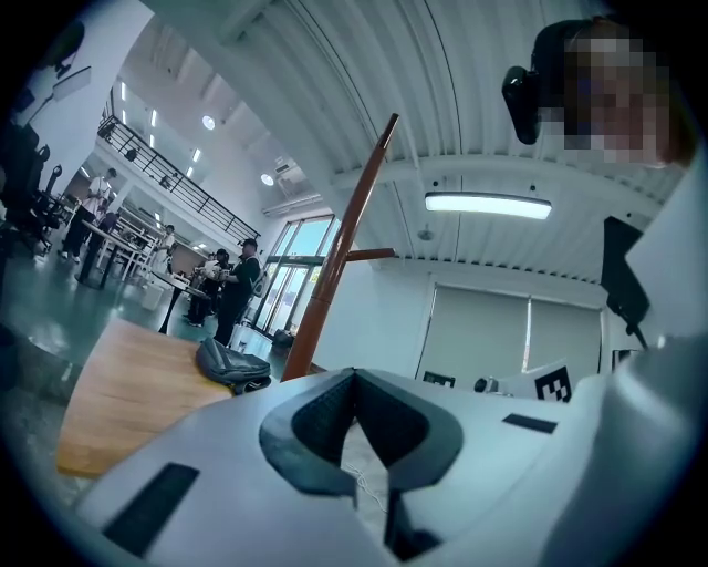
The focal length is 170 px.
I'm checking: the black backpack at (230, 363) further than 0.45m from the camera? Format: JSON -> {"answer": true}
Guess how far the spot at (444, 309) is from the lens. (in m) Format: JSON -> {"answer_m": 2.70}
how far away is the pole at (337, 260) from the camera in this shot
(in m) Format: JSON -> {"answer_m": 0.25}
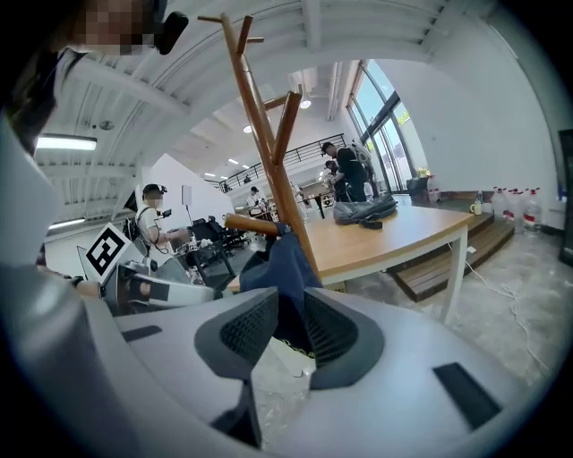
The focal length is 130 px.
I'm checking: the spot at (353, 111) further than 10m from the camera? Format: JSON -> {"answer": false}
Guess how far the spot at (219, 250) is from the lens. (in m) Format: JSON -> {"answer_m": 1.73}
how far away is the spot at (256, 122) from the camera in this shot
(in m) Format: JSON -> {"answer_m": 0.18}
